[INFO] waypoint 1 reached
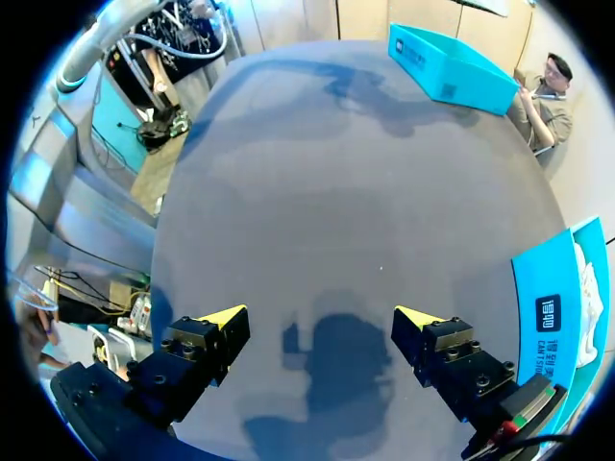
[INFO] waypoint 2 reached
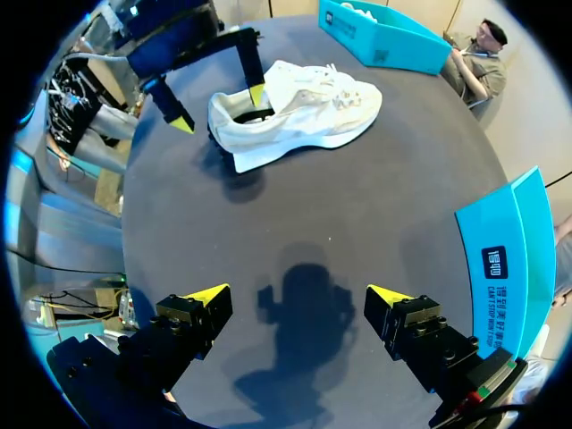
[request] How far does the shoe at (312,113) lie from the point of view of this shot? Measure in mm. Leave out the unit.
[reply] 212
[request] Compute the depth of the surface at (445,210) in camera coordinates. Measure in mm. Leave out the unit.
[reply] 260
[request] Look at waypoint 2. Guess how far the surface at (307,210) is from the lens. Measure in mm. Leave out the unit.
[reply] 266
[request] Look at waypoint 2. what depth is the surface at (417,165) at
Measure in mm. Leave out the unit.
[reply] 278
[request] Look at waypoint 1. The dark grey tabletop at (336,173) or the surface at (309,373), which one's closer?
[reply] surface at (309,373)
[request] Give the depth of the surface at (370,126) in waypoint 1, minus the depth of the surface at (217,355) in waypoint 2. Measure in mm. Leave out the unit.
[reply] 120
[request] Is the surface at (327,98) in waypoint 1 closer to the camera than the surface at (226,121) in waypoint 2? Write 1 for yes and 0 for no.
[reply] 0
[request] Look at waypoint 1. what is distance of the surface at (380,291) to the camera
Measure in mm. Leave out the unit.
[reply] 242
